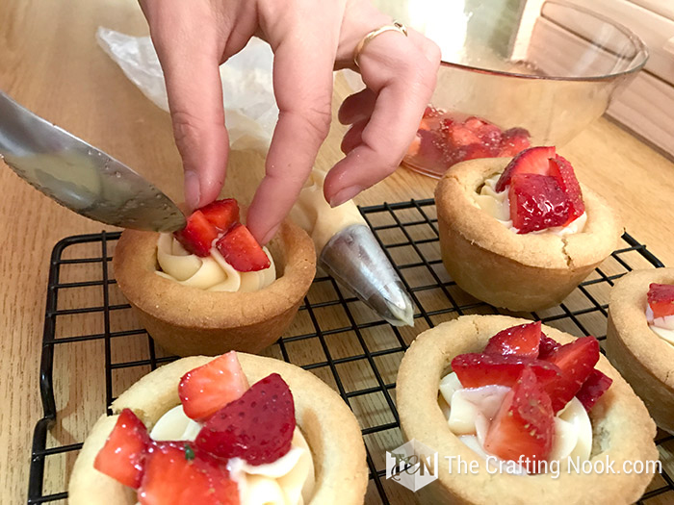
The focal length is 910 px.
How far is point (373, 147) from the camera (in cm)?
29.0
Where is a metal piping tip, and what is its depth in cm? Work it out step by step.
Location: (368, 273)
Edges: (334, 235), (412, 325)
Span in pixels = √((412 − 334)² + (325 − 235)²) = 119 px
Actual span ≈ 4.1 cm
Depth = focal length × actual span ÷ span in pixels = 910 × 4.1 ÷ 119 = 31.4 cm
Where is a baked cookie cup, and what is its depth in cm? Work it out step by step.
Location: (492, 485)
Edges: (396, 387), (652, 477)
Span in pixels = √((652 − 396)² + (477 − 387)²) = 271 px
Actual span ≈ 7.7 cm
Depth = focal length × actual span ÷ span in pixels = 910 × 7.7 ÷ 271 = 25.9 cm
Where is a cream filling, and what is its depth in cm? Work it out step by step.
Location: (484, 409)
Edges: (438, 401), (590, 441)
Span in pixels = √((590 − 438)² + (441 − 401)²) = 157 px
Actual span ≈ 4.5 cm
Depth = focal length × actual span ÷ span in pixels = 910 × 4.5 ÷ 157 = 26.1 cm
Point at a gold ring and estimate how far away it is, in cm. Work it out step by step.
Location: (374, 35)
Edges: (353, 52), (401, 23)
Span in pixels = √((401 − 353)² + (52 − 23)²) = 56 px
Actual span ≈ 1.9 cm
Depth = focal length × actual span ÷ span in pixels = 910 × 1.9 ÷ 56 = 30.9 cm
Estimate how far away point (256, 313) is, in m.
0.282
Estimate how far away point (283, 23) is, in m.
0.275
